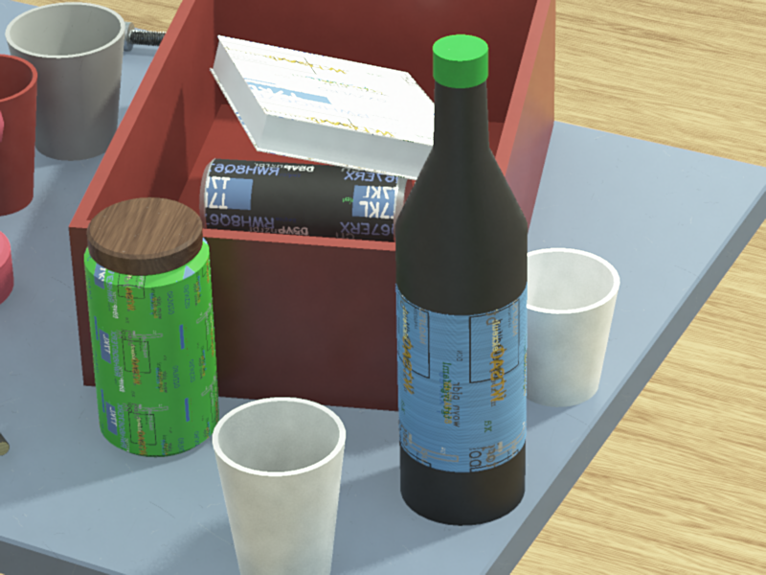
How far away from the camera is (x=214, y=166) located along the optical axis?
1803mm

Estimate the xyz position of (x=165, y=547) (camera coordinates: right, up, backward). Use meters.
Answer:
(-0.129, -0.154, -1.633)

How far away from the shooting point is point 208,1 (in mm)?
2009

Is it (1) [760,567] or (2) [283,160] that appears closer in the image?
(2) [283,160]

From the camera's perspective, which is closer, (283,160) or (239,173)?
(239,173)

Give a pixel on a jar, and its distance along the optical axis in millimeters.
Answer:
[151, 327], 1650 millimeters

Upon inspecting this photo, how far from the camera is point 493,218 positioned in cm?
154.5

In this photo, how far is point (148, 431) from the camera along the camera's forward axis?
169.1 centimetres

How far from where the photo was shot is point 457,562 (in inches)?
63.64

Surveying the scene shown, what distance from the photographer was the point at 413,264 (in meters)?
1.559

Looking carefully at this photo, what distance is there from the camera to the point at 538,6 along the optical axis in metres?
1.949

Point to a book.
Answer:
(326, 108)

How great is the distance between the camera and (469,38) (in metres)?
1.522

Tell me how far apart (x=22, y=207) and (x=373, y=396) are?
1.167 feet

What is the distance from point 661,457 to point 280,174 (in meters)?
1.247

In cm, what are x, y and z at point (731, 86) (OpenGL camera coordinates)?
(46.0, 26.5, -364.4)

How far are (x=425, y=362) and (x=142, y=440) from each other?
20.9 cm

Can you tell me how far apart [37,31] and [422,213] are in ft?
1.874

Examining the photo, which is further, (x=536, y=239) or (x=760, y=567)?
(x=760, y=567)
